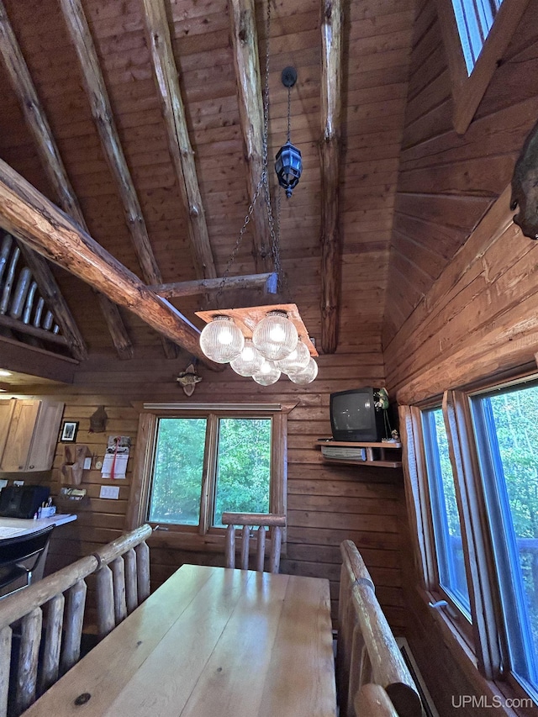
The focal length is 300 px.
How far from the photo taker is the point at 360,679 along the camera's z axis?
96 cm

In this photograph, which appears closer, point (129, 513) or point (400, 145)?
point (400, 145)

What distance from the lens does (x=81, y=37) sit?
217 centimetres

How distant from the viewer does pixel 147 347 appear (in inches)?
152

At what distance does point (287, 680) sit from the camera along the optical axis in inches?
45.9

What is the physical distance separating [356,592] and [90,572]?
1.26 meters

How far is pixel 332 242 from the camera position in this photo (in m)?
2.58

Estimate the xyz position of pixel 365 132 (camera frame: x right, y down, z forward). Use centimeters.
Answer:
(72, -169, 225)

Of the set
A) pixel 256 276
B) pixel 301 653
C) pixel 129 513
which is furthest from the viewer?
pixel 129 513

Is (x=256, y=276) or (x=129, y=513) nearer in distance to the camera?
(x=256, y=276)

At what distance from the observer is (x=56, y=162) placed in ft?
8.74

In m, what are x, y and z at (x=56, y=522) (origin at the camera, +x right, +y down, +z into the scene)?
(-2.18, 1.68, 3.09)

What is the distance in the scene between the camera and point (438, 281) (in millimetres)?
1832

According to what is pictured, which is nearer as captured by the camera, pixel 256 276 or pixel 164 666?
pixel 164 666

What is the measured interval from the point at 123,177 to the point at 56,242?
1420mm

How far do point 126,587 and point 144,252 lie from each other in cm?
273

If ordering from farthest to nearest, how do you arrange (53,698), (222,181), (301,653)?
(222,181)
(301,653)
(53,698)

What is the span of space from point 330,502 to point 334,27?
375cm

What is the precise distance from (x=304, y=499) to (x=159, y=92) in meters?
3.77

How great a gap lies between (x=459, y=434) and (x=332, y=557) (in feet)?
7.02

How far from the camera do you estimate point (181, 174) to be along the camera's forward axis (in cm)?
254

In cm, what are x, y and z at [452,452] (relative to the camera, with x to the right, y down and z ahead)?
(97, 50, 159)

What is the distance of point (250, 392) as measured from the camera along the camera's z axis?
11.6 ft
